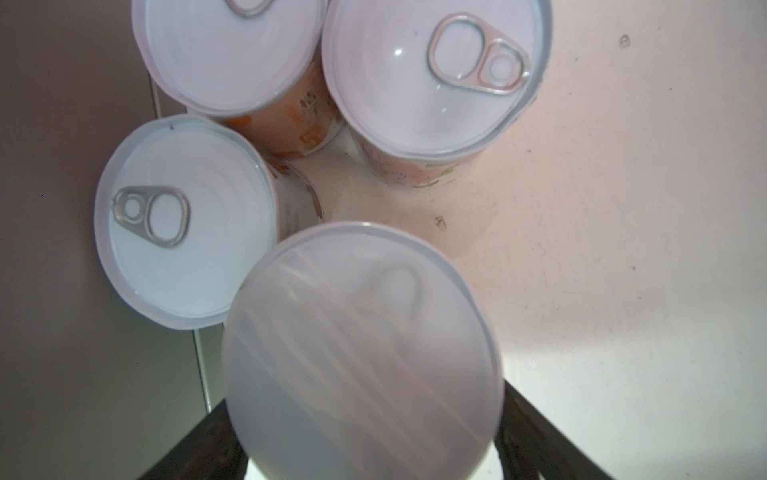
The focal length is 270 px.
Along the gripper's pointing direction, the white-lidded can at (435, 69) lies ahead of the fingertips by 4.2 centimeters.
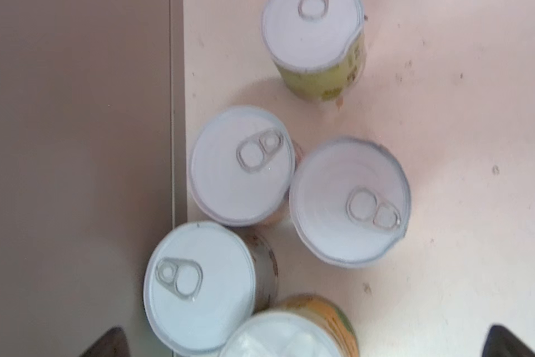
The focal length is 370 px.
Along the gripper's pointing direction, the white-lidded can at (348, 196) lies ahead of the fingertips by 12.9 centimeters.
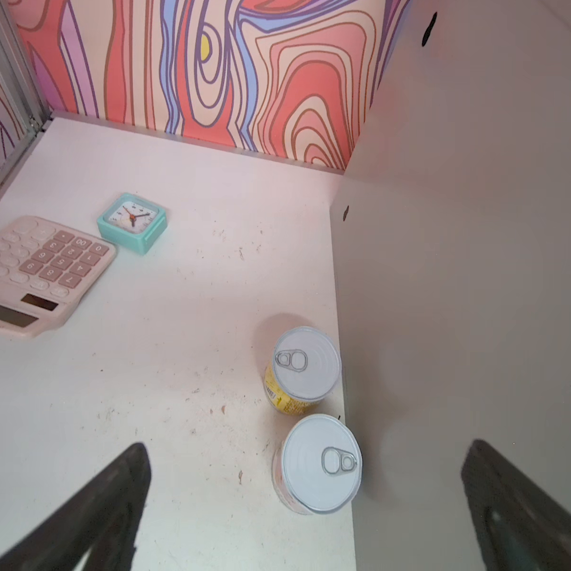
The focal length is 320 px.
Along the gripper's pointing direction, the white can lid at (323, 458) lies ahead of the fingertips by 12.9 centimeters.
